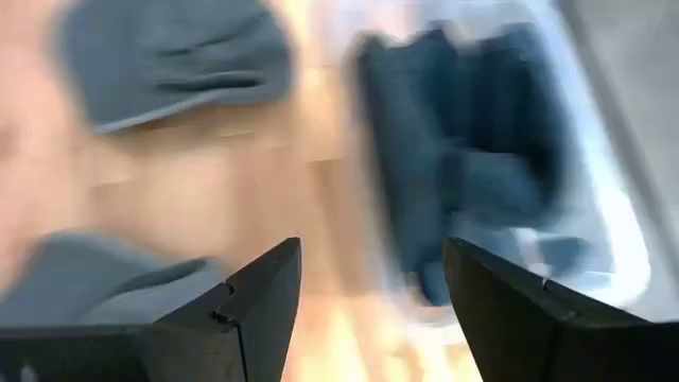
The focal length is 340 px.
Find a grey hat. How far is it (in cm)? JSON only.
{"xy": [163, 56], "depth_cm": 35.8}
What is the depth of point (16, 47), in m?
0.345
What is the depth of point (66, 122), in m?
0.335
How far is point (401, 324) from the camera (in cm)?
34.2
